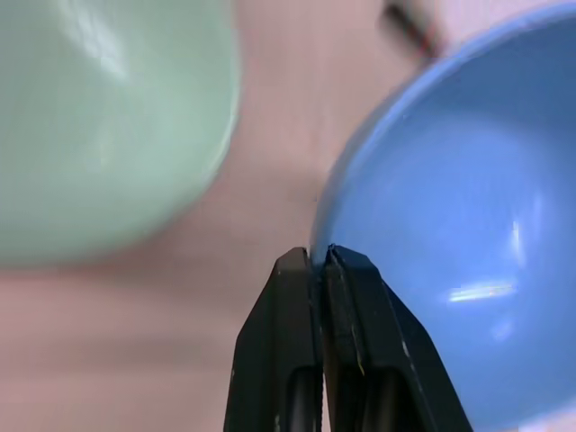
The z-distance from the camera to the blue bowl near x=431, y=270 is 13.8cm.
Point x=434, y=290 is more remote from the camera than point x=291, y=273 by 6.2cm.
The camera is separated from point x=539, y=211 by 13.4cm.
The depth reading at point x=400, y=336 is 6.4cm.
